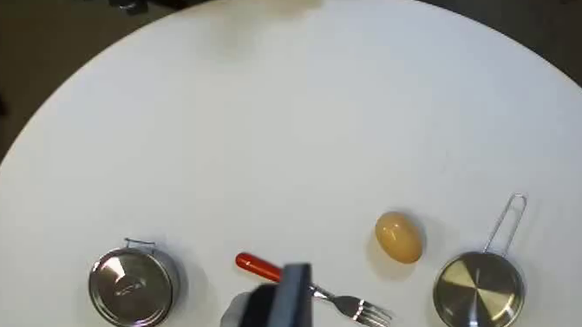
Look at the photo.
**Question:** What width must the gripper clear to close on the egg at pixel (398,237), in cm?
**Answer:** Approximately 6.1 cm.

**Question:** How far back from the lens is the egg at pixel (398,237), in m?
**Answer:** Approximately 0.675 m.

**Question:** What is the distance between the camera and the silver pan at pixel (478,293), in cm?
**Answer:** Approximately 69.8 cm.

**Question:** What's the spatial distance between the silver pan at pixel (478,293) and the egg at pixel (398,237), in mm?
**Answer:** Approximately 111 mm.

